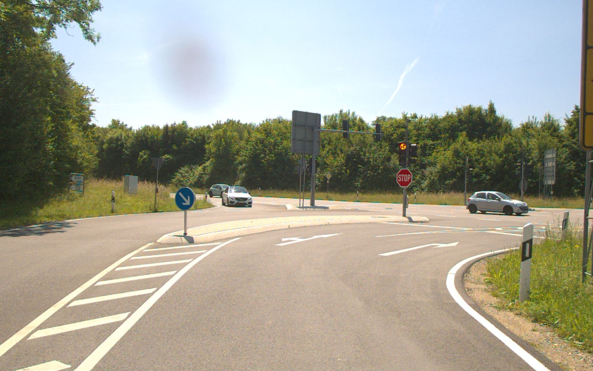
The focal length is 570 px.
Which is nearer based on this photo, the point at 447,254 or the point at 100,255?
the point at 100,255

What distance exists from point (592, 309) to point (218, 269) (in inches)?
228

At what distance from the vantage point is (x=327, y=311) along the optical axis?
6626mm

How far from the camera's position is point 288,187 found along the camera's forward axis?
7843cm

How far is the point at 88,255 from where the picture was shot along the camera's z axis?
37.7 feet

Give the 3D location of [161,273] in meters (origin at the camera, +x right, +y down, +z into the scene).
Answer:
(-2.21, 1.38, 9.28)

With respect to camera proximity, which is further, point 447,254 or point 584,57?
point 447,254

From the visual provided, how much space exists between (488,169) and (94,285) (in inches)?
2595

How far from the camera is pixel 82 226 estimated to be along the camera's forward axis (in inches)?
737

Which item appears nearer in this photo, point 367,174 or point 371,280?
point 371,280

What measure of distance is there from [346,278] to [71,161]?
85.5 feet

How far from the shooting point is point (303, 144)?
41.6 m

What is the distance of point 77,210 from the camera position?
23.4 meters

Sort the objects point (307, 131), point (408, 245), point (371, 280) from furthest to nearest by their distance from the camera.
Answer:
1. point (307, 131)
2. point (408, 245)
3. point (371, 280)

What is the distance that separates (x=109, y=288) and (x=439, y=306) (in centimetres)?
445

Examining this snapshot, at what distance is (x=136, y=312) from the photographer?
6447 mm

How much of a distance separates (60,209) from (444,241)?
58.6 feet

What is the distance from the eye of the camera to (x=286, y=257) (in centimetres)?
1156

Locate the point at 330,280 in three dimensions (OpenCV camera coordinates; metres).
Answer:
(0.54, 1.42, 8.92)

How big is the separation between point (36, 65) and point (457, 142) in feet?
185

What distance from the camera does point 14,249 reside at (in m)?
12.4

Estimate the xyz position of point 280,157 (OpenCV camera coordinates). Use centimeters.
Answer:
(-227, -374, 7890)

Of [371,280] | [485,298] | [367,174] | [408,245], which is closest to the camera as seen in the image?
[485,298]
